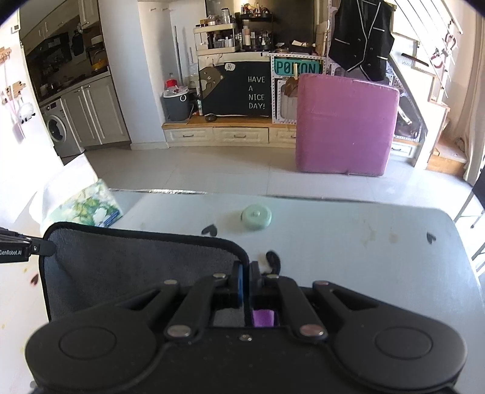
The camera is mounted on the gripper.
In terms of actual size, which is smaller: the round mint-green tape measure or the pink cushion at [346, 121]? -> The round mint-green tape measure
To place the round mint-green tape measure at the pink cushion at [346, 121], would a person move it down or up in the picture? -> Up
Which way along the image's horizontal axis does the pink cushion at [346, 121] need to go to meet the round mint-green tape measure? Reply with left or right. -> Left
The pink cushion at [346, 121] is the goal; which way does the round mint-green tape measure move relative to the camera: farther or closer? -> Farther
